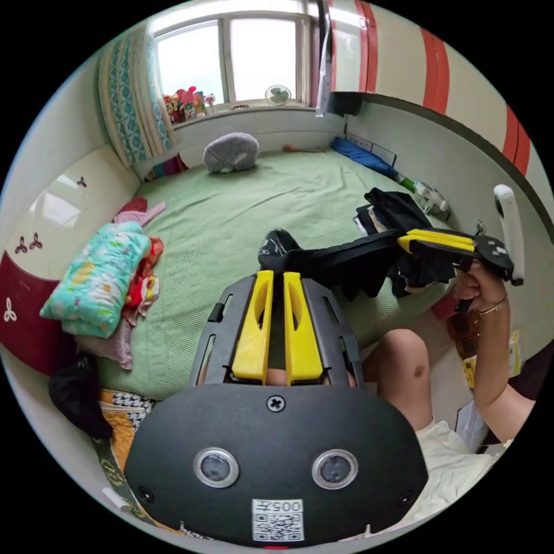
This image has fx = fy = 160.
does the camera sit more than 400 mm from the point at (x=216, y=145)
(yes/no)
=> yes
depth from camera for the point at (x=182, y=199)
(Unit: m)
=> Maybe 0.917 m.
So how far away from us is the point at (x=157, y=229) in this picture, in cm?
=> It's about 76.3 cm away.
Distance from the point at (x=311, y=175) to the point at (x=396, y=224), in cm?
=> Roughly 81.3 cm in a straight line.
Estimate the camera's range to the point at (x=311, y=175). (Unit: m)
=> 1.018 m from the camera.
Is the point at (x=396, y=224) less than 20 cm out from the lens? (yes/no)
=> no
